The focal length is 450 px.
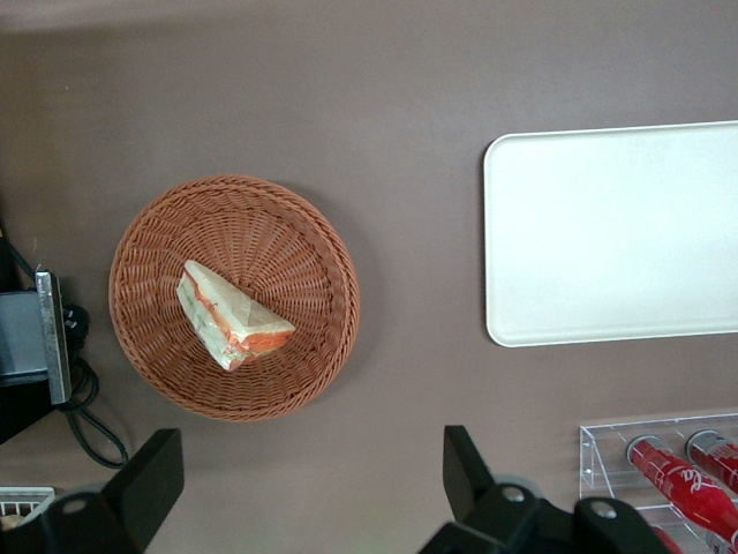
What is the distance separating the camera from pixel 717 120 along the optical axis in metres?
0.54

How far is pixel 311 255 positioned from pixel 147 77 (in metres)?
0.29

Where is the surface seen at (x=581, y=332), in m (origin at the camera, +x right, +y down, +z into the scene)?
(0.276, 0.066, 0.587)

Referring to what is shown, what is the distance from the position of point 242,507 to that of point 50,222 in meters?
0.46

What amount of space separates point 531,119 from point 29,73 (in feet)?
1.97

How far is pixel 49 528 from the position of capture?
9.3 cm

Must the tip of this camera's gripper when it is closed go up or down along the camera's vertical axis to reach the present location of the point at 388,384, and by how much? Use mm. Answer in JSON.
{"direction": "down", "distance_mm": 84}

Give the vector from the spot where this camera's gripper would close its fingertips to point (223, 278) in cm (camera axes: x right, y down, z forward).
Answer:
(-17.0, -5.8, 38.2)

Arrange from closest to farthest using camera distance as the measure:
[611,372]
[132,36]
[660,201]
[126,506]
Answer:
[126,506], [132,36], [660,201], [611,372]

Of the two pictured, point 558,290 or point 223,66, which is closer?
point 223,66

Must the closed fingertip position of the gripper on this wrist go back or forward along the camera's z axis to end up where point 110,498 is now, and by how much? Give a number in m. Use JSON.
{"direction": "back", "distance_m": 0.055}

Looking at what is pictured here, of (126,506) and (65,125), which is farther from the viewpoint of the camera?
(65,125)

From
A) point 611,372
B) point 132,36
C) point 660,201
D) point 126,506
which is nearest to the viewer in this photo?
point 126,506

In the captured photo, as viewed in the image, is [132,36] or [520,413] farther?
[520,413]

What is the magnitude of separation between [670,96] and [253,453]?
2.308 ft

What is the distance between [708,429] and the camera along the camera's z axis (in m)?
0.62

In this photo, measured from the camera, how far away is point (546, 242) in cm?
56.6

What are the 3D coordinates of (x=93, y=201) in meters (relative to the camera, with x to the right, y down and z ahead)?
(-0.348, -0.102, 0.555)

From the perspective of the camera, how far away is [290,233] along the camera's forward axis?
0.55m

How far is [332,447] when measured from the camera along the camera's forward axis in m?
0.62

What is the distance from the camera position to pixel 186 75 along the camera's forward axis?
53.0 centimetres

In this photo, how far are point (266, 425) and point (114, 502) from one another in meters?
0.53

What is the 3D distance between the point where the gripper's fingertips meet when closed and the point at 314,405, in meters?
0.46

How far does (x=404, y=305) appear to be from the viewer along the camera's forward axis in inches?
22.88

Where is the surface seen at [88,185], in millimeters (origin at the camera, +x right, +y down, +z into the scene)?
(-353, -121, 552)

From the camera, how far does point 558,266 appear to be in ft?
1.88

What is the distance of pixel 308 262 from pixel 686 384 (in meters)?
0.53
